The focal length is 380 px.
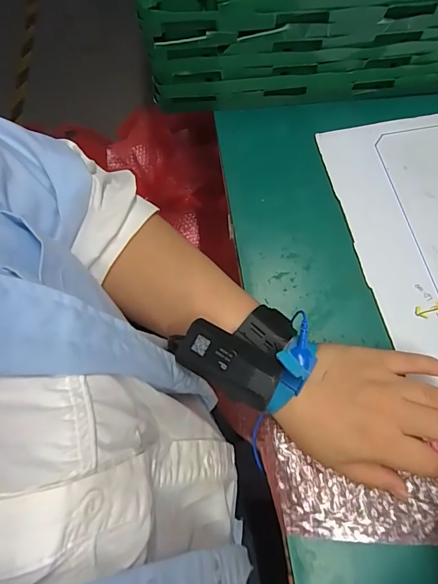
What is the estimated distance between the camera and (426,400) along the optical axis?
270 mm

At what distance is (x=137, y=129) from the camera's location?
1101 millimetres

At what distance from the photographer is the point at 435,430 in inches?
10.46

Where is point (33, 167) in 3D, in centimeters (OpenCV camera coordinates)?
(-12.9, -9.2, 26.9)

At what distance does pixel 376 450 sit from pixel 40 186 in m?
0.291

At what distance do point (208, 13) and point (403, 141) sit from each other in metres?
0.247

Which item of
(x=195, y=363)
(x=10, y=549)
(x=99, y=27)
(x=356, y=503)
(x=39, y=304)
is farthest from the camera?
(x=99, y=27)

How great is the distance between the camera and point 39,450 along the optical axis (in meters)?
0.172

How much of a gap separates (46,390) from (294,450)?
0.204 meters

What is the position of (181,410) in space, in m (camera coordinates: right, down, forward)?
(-0.023, 0.075, 0.283)

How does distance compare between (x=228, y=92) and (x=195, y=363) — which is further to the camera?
(x=228, y=92)

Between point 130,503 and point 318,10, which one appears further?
point 318,10

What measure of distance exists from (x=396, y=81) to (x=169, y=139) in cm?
86.0

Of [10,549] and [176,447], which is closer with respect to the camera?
[10,549]

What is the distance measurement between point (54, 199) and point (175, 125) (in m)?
0.914

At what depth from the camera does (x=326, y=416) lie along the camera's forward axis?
10.82 inches

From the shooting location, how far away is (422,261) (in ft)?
1.128

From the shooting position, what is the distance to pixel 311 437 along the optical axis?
0.281 meters

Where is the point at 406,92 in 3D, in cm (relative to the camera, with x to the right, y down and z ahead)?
(22.3, -23.8, 39.1)

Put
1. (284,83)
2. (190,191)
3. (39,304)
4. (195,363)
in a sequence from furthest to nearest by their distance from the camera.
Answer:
(190,191), (284,83), (195,363), (39,304)

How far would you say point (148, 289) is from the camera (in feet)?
1.009

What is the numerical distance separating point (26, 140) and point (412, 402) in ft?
1.095

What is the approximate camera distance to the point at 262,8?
0.932 feet
